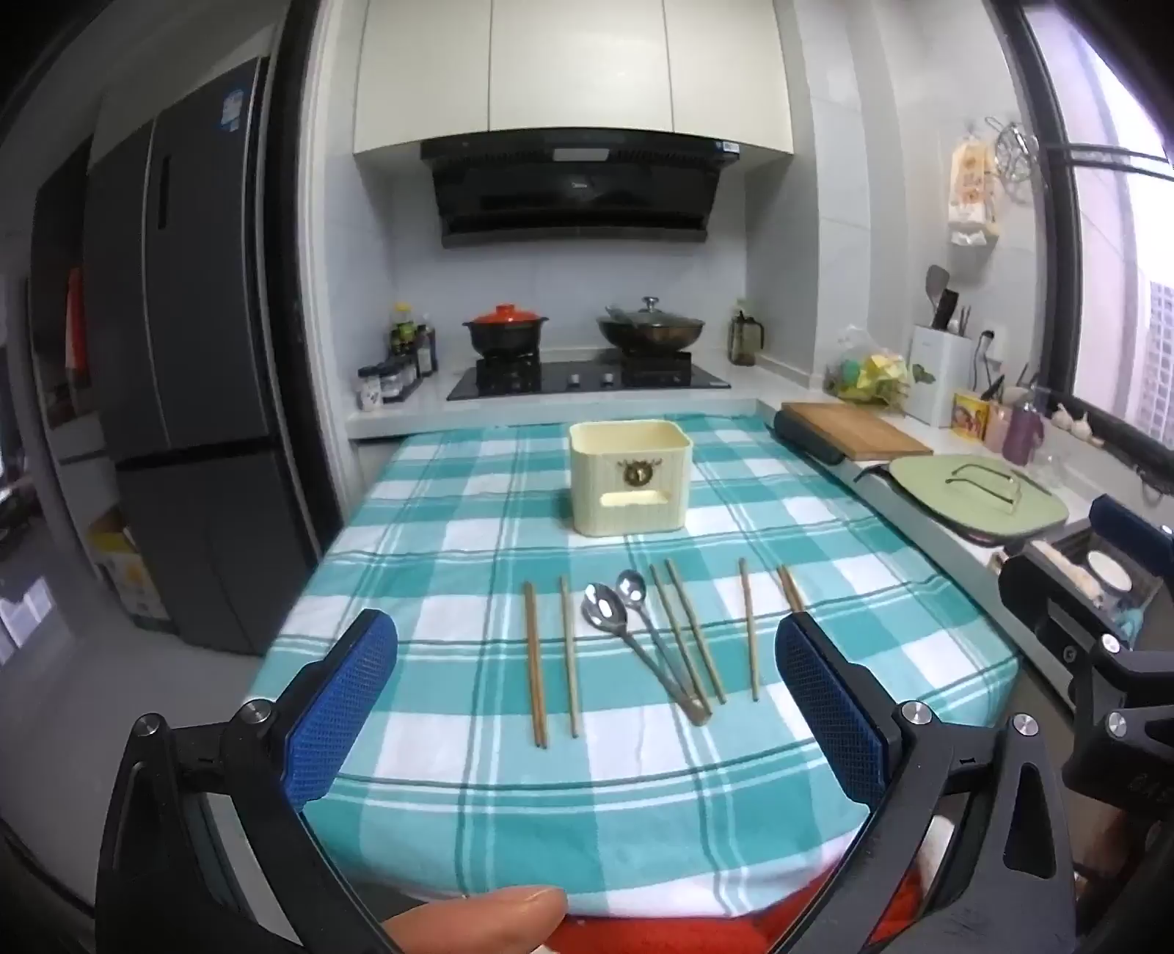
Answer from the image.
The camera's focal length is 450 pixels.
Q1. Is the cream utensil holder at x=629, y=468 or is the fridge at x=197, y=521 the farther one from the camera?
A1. The fridge.

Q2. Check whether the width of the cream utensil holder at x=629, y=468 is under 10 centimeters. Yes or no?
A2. No.

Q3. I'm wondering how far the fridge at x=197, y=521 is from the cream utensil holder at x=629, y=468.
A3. About 129.8 centimeters.

